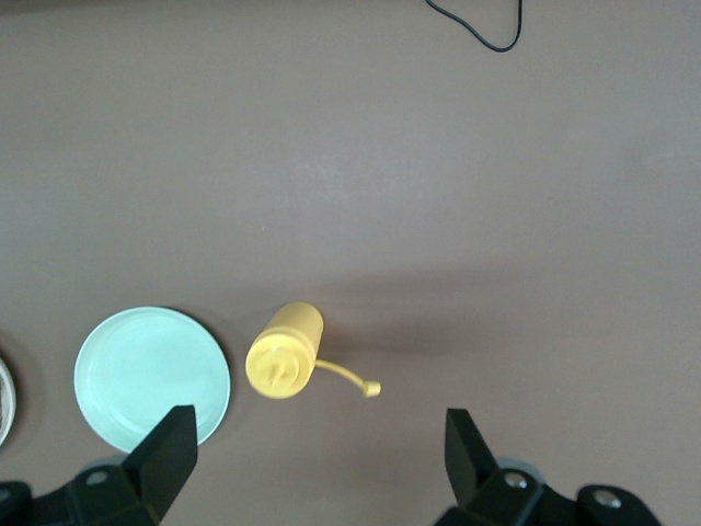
Q1. Given point (355, 318) and point (530, 476), return the one closer to the camera.
A1. point (530, 476)

Q2. How far off is point (530, 476) from point (335, 56)? (Unit: inches)
A2. 20.6 inches

Q3. Estimate how far from the lens point (365, 495) is. (Unit: inches)
A3. 22.8 inches

Q4. How much distance separates the camera from point (276, 117)? (Unit: inches)
A4. 20.8 inches

Q5. Depth to point (335, 56), please. (Unit: inches)
A5. 20.5 inches

